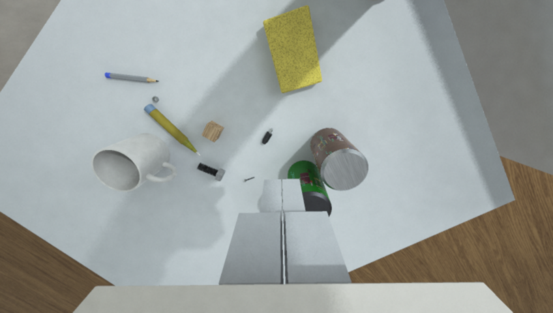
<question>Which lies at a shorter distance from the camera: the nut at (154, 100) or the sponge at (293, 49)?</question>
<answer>sponge</answer>
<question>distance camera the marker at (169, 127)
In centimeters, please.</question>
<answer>35.6</answer>
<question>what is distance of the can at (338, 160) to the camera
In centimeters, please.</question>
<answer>25.5</answer>
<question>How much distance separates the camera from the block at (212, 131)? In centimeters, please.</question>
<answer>34.6</answer>
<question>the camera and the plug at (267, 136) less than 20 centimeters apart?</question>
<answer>no</answer>
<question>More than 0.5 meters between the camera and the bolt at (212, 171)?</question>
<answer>no</answer>
